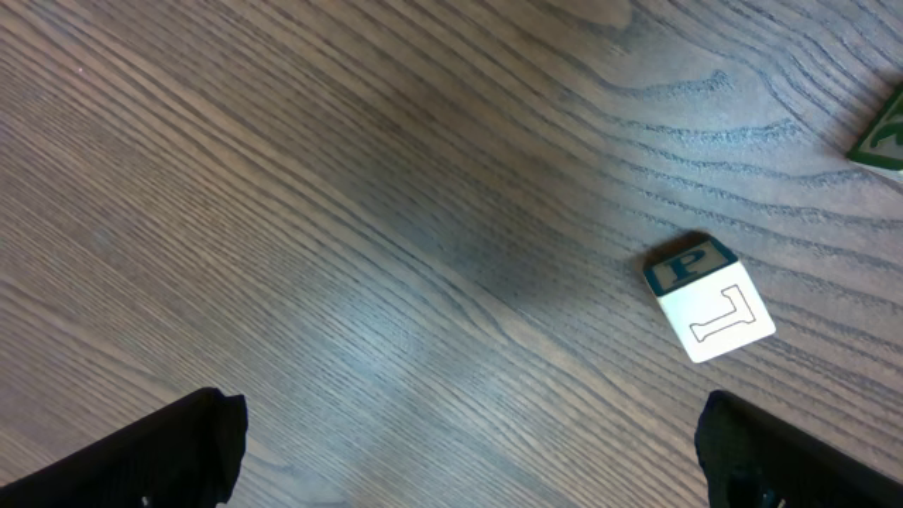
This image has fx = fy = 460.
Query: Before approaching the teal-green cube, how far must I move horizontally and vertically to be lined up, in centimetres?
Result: 13.8 centimetres right, 3.7 centimetres up
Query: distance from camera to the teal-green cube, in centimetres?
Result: ~14.7 centimetres
